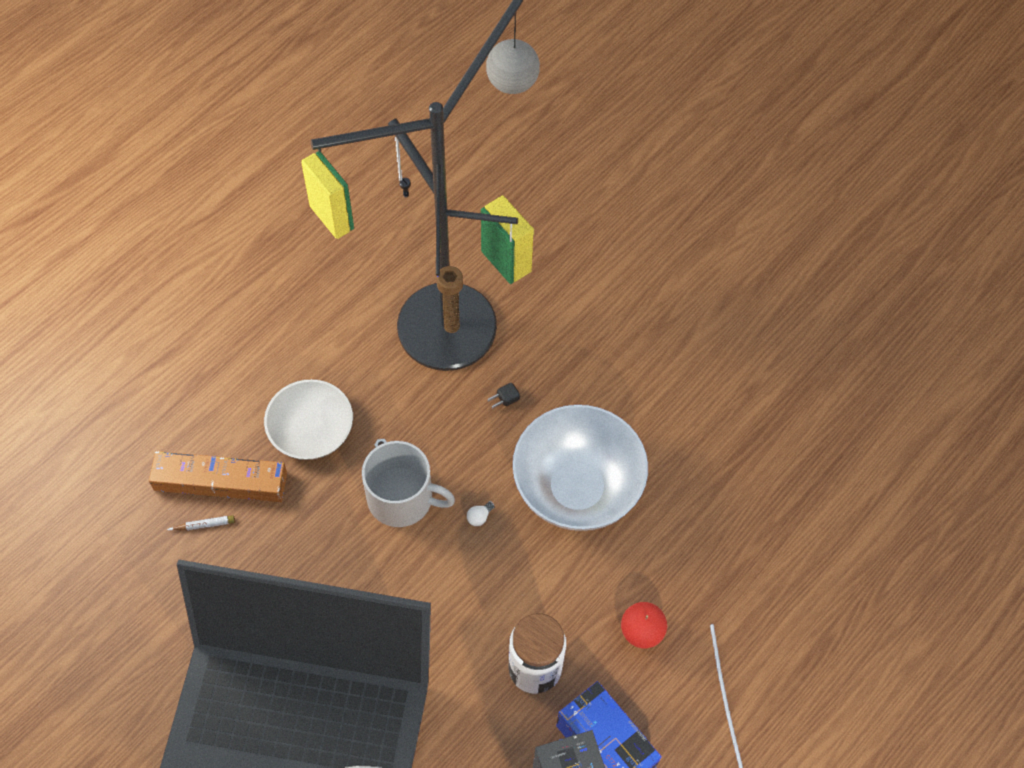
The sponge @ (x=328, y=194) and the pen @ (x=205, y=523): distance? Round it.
approx. 2 feet
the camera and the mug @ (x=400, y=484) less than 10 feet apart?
yes
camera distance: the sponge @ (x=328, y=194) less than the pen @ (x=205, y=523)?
yes
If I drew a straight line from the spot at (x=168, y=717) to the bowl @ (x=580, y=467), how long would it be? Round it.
approx. 2 feet
